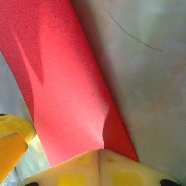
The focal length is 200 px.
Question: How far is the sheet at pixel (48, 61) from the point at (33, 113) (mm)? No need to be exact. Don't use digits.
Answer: fifty-nine millimetres

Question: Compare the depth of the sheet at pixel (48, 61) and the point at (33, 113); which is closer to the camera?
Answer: the sheet at pixel (48, 61)

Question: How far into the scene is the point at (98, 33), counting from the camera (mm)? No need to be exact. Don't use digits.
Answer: sixty-nine millimetres

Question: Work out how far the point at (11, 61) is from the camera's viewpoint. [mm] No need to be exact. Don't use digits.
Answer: one hundred forty-two millimetres

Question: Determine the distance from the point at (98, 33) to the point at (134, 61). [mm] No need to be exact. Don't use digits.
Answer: seventeen millimetres

